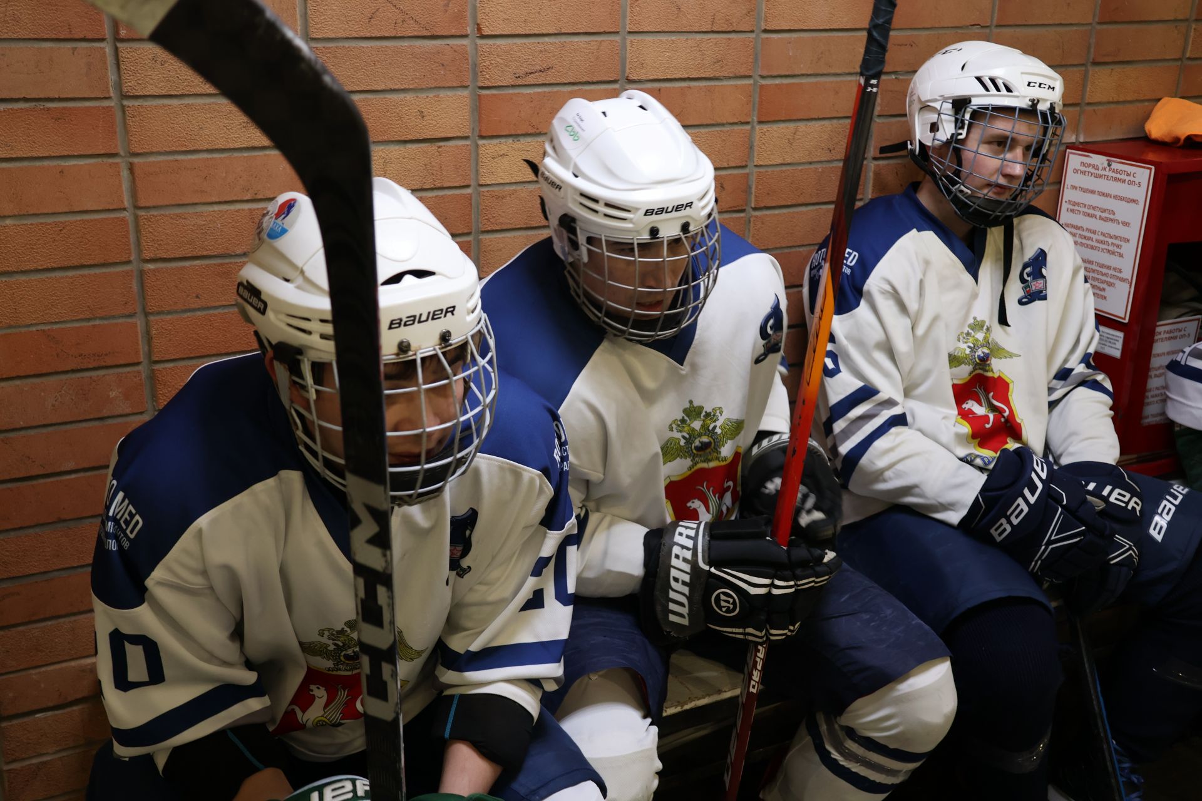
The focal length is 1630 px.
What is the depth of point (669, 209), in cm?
186.0
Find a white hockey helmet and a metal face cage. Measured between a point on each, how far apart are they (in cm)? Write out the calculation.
White hockey helmet: pixel (407, 336), depth ≈ 151.9 cm
Metal face cage: pixel (412, 413), depth ≈ 155.1 cm
Difference across the image ≈ 7.2 cm
Depth difference = 155.1 − 151.9 = 3.2 cm
Total distance = √(difference across the image² + depth difference²) = √(7.2² + 3.2²) = 7.9 cm
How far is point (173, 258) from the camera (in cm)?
203.1
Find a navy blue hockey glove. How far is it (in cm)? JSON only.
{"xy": [729, 580], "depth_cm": 200.6}
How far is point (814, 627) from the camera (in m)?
2.113
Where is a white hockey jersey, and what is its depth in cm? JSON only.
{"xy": [286, 574], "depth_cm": 171.6}
